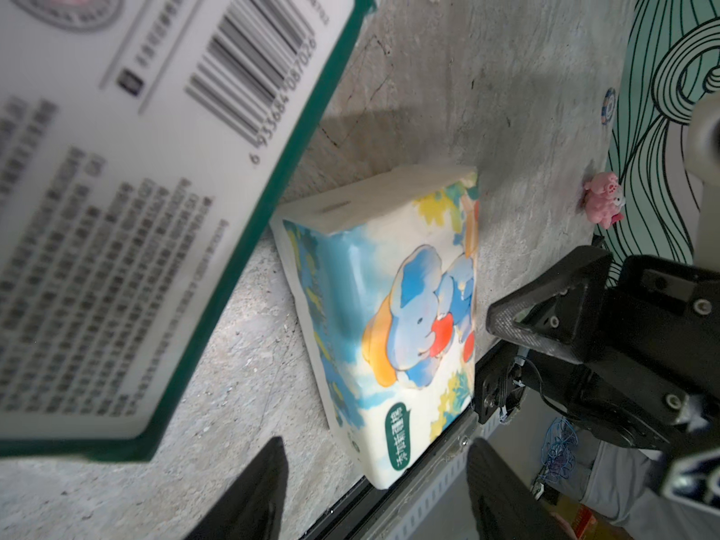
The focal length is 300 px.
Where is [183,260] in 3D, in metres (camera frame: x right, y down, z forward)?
(-0.040, -0.002, 0.072)

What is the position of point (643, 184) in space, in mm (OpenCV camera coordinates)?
(454, -128, 460)

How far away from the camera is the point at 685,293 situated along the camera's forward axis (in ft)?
0.472

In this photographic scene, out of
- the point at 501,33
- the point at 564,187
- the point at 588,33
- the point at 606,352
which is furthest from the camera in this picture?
the point at 564,187

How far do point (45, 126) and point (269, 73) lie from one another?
42 millimetres

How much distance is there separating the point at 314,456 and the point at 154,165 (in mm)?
188

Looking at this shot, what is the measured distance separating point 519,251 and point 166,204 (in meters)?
0.326

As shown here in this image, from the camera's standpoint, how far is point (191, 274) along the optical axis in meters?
0.074

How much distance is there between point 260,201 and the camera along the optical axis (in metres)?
0.080

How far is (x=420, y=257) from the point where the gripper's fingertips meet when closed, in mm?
68

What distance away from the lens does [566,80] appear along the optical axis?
291 millimetres

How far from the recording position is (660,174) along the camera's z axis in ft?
1.448

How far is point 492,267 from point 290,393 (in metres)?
0.215

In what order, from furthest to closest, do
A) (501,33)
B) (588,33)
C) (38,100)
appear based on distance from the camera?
1. (588,33)
2. (501,33)
3. (38,100)

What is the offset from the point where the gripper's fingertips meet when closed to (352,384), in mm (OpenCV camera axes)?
(-9, -6, 35)

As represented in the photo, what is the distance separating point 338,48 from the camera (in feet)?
0.270

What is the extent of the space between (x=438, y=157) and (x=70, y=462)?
0.749 ft

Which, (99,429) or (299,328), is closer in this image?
(99,429)

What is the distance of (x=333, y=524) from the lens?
22.7cm

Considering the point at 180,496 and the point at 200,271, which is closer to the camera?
the point at 200,271

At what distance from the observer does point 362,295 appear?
0.367 feet

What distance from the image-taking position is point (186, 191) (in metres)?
0.069

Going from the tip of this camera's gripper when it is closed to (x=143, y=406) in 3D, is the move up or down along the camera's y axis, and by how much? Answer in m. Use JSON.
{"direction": "up", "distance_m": 0.021}

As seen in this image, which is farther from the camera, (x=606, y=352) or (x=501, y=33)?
(x=501, y=33)

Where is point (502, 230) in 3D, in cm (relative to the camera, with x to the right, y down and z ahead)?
(13.6, -3.5, 28.0)

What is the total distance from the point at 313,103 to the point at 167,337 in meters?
0.066

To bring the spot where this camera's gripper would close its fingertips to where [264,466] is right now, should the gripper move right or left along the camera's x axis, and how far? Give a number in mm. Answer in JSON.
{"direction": "left", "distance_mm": 30}
